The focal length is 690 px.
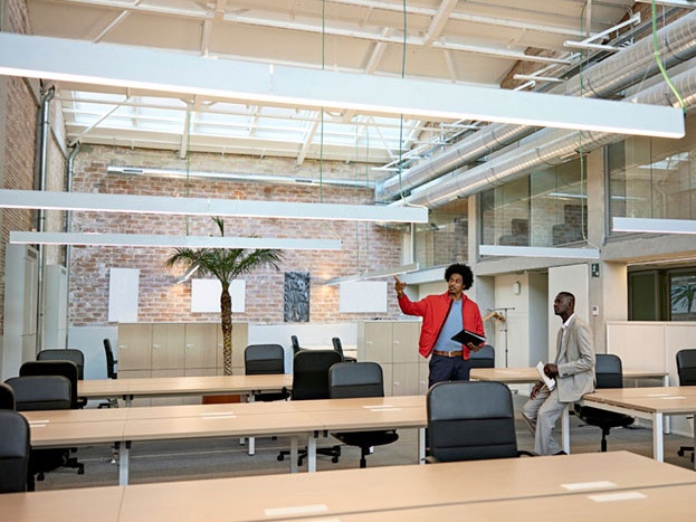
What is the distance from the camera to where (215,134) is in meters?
13.5

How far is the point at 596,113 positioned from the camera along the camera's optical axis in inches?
137

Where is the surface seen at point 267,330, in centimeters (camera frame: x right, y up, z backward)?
(-162, -140, -1400)

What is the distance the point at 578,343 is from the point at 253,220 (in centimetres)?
979

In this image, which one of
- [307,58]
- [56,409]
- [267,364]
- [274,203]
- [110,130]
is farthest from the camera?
[110,130]

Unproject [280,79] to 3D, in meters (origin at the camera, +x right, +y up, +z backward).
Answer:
(-0.28, 0.77, -2.95)

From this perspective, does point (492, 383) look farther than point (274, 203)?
No

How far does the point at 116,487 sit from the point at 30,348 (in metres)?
6.79

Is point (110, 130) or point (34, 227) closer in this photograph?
point (34, 227)

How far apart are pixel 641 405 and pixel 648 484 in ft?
7.48

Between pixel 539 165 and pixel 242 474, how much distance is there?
17.8 ft

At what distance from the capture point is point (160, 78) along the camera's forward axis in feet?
9.18

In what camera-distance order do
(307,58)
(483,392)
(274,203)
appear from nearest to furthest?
(483,392) → (274,203) → (307,58)

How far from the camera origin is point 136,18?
30.1 feet

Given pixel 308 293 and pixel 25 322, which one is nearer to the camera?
pixel 25 322

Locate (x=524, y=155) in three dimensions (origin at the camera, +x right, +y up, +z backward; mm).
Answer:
(2326, 1384, -9065)

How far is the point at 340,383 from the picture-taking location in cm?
561

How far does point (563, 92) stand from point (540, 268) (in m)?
3.30

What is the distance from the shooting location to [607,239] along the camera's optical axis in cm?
912

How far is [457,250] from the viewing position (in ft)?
44.0

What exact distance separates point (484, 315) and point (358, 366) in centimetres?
729

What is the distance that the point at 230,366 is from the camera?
34.8 ft

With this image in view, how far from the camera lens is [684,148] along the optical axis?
25.5ft
